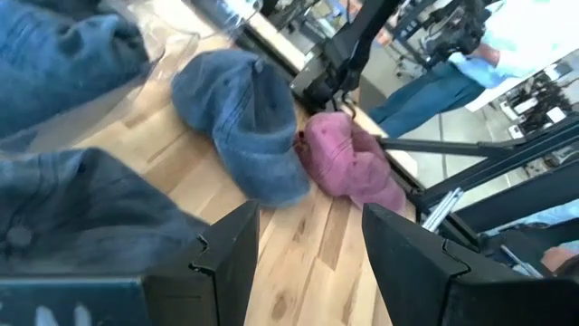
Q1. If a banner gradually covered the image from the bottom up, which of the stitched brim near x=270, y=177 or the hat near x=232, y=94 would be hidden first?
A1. The stitched brim

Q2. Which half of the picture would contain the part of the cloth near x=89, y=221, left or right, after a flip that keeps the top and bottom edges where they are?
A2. Right

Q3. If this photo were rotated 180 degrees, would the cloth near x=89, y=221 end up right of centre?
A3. Yes

